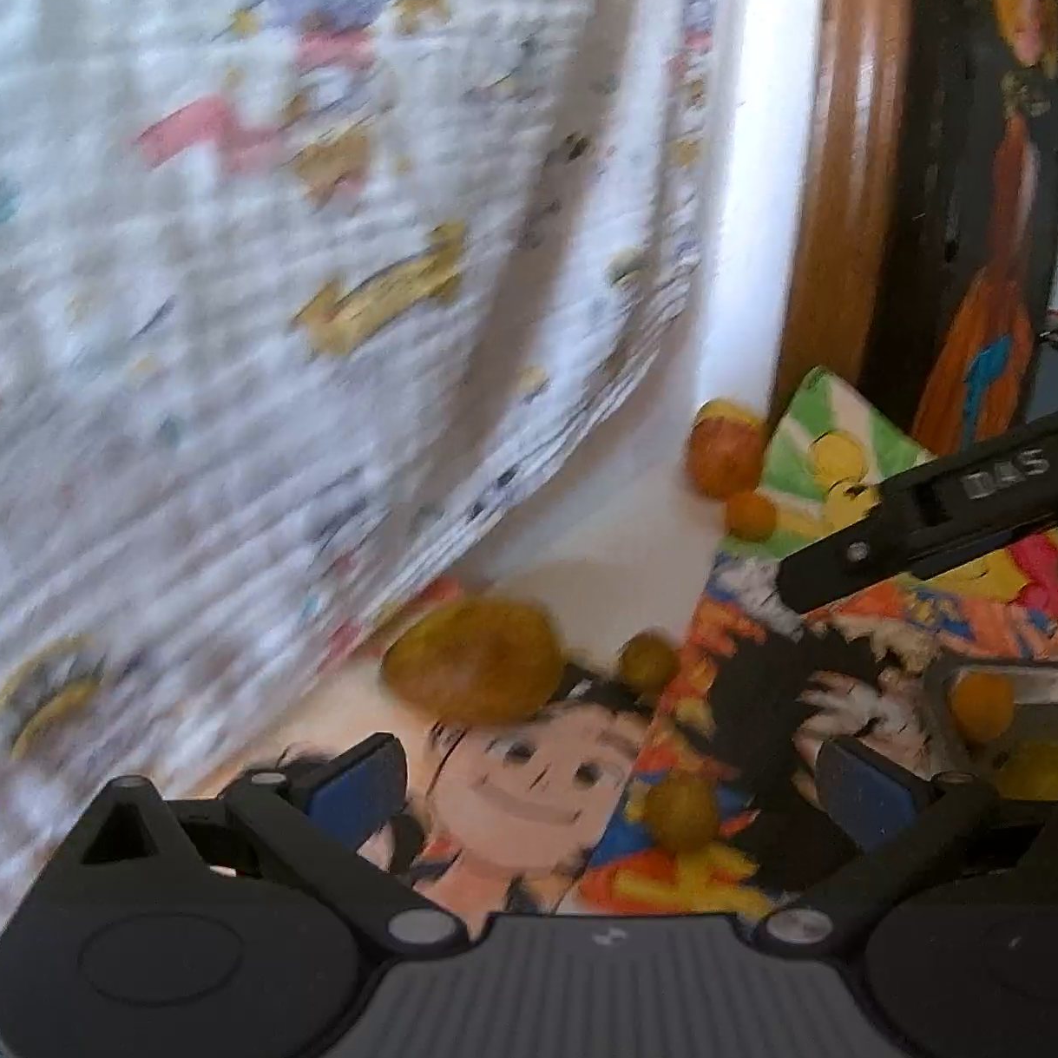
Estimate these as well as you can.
**Question:** Could a parallel gripper set to 6.1 cm close around the small brown fruit?
**Answer:** yep

